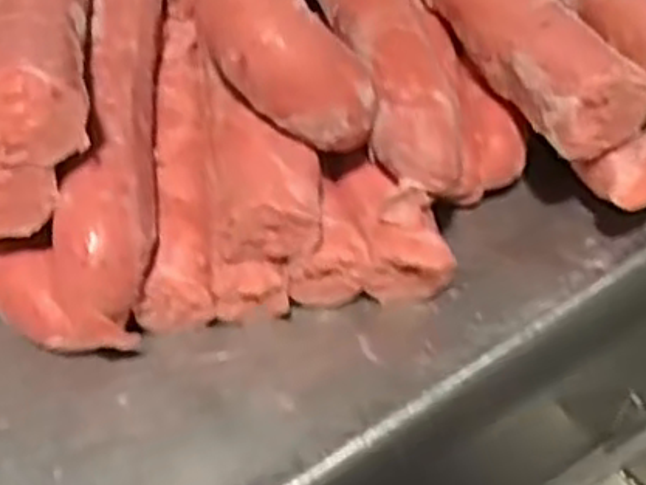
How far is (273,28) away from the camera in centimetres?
34.5

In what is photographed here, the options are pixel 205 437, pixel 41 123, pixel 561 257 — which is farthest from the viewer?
pixel 561 257

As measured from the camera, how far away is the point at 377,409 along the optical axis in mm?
372

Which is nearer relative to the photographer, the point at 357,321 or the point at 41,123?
the point at 41,123

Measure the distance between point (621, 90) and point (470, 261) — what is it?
0.304ft

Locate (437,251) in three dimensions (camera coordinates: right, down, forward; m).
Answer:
(0.042, 0.003, 0.372)

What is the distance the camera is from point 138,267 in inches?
13.81

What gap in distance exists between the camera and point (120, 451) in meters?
0.361

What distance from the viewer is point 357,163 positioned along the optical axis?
397mm

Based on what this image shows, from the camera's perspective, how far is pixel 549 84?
377 mm

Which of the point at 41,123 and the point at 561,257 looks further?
the point at 561,257

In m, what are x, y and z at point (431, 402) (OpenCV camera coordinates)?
(0.040, 0.060, 0.376)

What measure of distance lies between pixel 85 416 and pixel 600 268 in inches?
8.41

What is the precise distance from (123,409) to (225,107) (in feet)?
0.403

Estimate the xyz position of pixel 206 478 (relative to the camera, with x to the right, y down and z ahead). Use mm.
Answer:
(-43, 86, 357)

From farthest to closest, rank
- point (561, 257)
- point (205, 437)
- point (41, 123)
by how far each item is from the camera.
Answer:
1. point (561, 257)
2. point (205, 437)
3. point (41, 123)

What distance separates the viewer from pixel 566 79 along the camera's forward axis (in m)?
0.374

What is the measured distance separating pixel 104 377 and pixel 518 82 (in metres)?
0.200

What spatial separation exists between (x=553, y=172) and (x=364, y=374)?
0.423ft

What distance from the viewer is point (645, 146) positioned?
392 millimetres

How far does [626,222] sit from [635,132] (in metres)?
0.049

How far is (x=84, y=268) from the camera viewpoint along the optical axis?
0.343 meters

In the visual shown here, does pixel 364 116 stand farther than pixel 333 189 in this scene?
No
